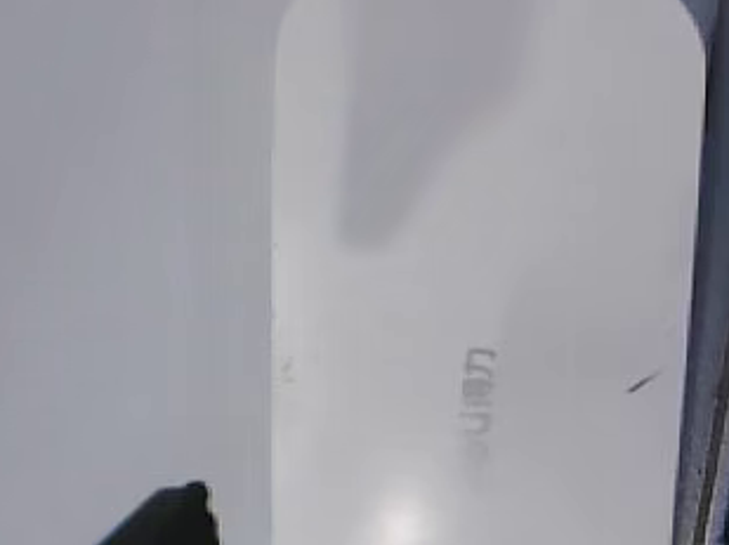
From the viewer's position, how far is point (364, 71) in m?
0.17

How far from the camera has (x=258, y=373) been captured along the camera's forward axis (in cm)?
21.5

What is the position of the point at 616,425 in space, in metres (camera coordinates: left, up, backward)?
(-0.039, -0.023, -0.174)

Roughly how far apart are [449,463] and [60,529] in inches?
3.44

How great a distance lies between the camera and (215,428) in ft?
0.71

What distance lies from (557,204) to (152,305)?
8.2 centimetres

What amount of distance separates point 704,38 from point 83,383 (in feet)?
0.41

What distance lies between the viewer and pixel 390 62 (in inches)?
6.79

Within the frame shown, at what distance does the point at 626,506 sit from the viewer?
176 millimetres

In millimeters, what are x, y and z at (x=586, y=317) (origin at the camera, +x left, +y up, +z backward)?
(-33, -7, -172)

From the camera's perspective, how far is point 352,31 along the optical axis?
0.567 ft

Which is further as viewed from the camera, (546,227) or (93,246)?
(93,246)

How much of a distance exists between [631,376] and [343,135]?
5.7 centimetres

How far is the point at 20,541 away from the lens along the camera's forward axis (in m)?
0.23

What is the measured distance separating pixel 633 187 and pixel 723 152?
0.03 meters

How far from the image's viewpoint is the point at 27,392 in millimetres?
221

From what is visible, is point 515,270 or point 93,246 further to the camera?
point 93,246

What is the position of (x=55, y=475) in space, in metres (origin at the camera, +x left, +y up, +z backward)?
(0.058, -0.038, -0.224)

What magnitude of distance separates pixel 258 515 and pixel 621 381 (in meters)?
0.08

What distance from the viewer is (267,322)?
212 millimetres
